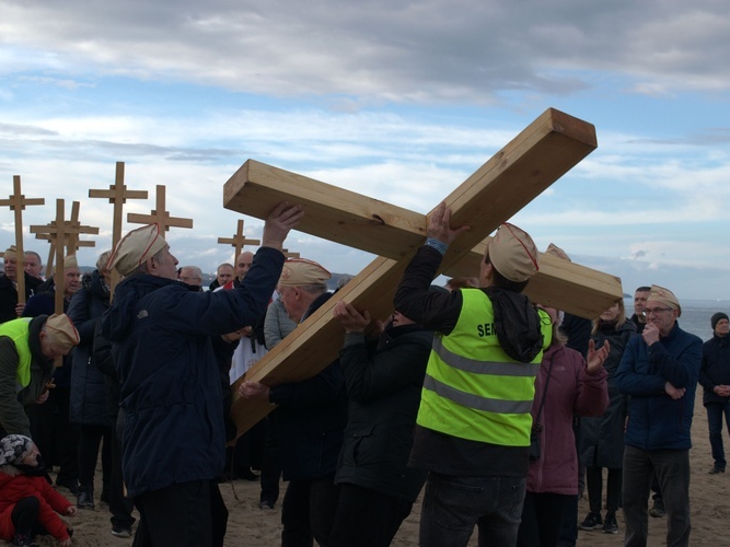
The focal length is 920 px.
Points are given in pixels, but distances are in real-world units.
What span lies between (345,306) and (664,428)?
3174 mm

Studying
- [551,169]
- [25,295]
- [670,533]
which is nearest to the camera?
[551,169]

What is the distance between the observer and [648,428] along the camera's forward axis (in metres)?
6.54

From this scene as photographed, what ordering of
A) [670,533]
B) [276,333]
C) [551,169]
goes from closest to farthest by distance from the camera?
[551,169]
[670,533]
[276,333]

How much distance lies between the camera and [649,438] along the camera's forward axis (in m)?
6.49

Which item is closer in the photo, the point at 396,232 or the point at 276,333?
the point at 396,232

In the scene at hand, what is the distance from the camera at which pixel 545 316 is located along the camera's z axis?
4.30m

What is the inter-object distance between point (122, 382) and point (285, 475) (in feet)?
3.92

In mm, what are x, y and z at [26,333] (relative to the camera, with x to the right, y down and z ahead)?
(-2413, 426, 6537)

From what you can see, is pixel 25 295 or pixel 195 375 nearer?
pixel 195 375

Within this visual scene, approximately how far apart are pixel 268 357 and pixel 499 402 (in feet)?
5.11

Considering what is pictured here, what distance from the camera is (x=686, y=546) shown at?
6.52 m

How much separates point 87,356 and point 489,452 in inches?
195

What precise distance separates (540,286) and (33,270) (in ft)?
27.7

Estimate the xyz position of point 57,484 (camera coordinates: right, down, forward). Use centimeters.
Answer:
(-289, 198, 861)

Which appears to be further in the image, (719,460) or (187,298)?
(719,460)

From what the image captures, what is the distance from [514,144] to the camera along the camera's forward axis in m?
3.56

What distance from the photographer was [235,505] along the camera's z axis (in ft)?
27.5

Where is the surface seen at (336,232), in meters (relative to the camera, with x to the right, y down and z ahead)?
(-0.12, -0.18, 4.03)

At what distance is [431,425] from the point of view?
150 inches

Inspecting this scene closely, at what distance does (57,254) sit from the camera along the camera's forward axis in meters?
9.12

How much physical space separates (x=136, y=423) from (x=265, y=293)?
31.8 inches

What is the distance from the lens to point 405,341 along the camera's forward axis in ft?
14.3
